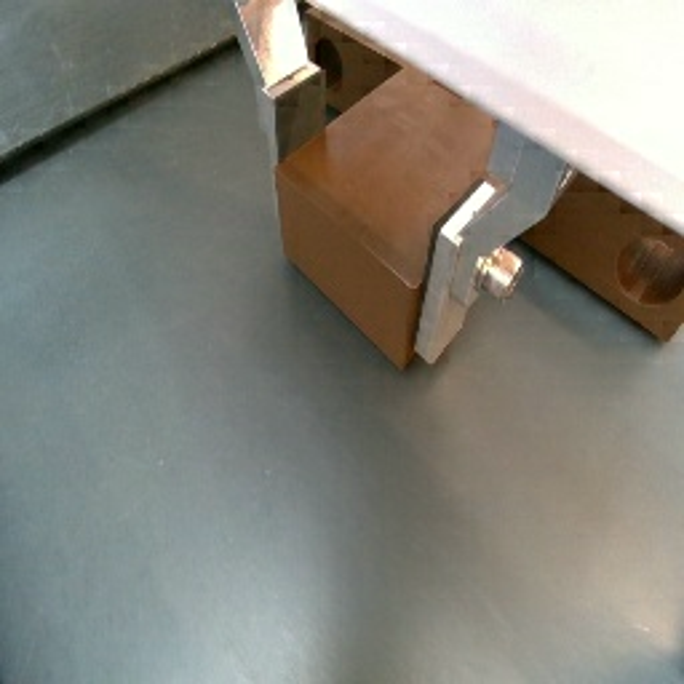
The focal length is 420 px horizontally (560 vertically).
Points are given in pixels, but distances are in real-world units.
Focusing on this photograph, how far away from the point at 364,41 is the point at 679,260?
0.149 metres

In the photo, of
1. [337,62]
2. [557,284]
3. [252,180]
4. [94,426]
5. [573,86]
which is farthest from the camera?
[337,62]

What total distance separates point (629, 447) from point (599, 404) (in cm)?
1.2

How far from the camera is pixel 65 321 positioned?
0.504ft

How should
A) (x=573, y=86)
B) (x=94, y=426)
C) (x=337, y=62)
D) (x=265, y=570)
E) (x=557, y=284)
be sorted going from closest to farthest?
(x=573, y=86), (x=265, y=570), (x=94, y=426), (x=557, y=284), (x=337, y=62)

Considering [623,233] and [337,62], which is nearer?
[623,233]

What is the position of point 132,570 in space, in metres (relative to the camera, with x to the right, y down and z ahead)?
(-0.055, 0.046, 0.113)

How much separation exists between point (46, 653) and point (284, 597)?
0.060 metres

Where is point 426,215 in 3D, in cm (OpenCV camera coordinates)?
(3.0, -3.2, 13.7)

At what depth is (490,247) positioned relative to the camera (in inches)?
4.22

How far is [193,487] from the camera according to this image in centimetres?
12.4

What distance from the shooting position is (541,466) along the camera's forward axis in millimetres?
125

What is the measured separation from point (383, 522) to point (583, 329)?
0.091m

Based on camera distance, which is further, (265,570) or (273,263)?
(273,263)

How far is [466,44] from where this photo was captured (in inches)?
2.65

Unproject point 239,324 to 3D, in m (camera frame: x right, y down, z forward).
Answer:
(-0.034, -0.006, 0.152)

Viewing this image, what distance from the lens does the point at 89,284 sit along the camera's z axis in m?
0.162

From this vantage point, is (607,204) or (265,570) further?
(607,204)

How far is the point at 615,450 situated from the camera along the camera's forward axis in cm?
12.7

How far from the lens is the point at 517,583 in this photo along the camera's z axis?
110 millimetres

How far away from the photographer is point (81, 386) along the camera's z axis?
141 mm

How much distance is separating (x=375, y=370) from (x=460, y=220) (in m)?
0.048

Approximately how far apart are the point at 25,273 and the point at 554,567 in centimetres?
20.2
